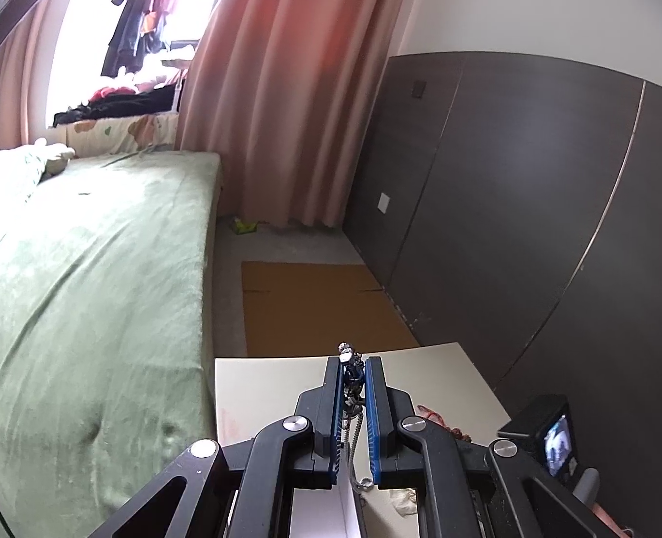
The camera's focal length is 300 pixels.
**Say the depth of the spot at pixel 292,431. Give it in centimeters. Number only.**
7

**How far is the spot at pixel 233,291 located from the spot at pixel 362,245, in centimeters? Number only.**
78

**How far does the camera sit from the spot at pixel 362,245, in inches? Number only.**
65

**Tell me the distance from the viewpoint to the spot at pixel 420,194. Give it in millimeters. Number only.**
1182

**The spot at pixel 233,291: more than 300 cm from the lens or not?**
no

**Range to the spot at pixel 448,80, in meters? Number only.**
0.98

